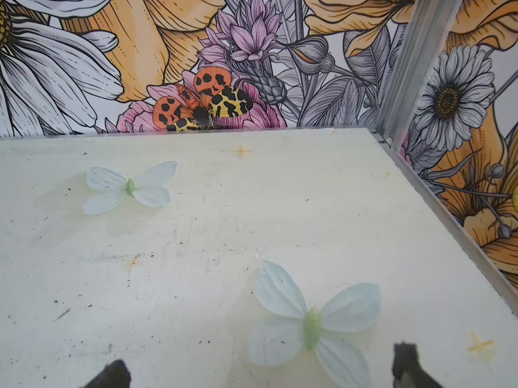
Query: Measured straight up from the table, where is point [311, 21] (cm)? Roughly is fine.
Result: 12 cm.
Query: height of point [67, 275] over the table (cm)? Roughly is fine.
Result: 0 cm.
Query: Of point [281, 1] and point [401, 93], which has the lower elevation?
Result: Point [401, 93].
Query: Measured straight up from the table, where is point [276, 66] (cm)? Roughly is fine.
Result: 7 cm.
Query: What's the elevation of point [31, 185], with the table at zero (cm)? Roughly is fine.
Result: 0 cm.
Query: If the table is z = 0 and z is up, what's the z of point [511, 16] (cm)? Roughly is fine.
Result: 14 cm.
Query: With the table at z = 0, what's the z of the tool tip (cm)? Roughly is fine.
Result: 9 cm.
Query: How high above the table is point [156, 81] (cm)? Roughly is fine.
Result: 5 cm.
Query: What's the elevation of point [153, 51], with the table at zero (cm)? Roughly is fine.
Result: 9 cm.
